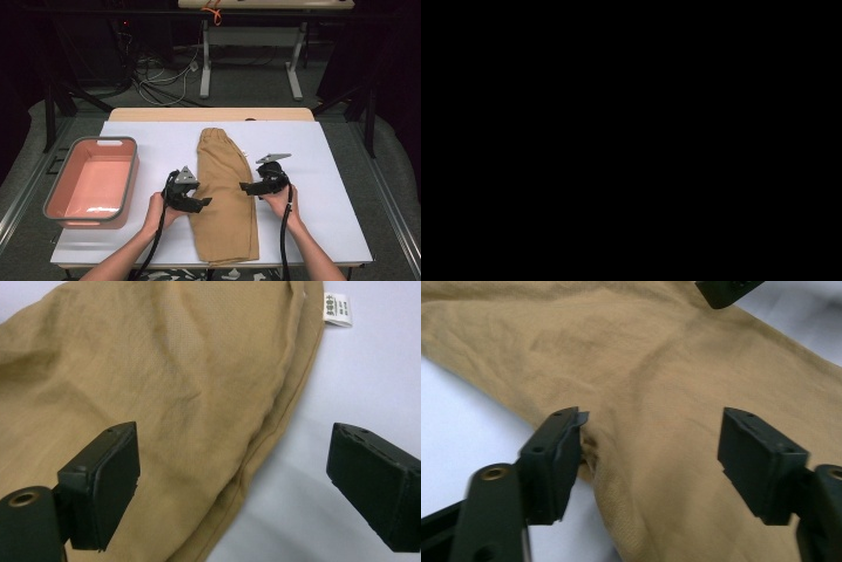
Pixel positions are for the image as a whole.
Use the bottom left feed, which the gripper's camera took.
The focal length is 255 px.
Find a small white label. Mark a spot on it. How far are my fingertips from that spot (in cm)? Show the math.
Where the fingertips would meet: pixel (231, 441), depth ≈ 11.2 cm
Small white label: pixel (336, 309), depth ≈ 15.9 cm
Forward = object depth - fingertip depth = 15.9 - 11.2 = 4.7 cm
Right of the fingertips ≈ 7.0 cm
Down from the fingertips ≈ -7.9 cm
Distance = √(forward² + right² + down²) = √(4.7² + 7.0² + (-7.9)²) = 11.6 cm
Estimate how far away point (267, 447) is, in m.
0.123
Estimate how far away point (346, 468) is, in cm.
8.4
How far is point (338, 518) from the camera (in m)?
0.107
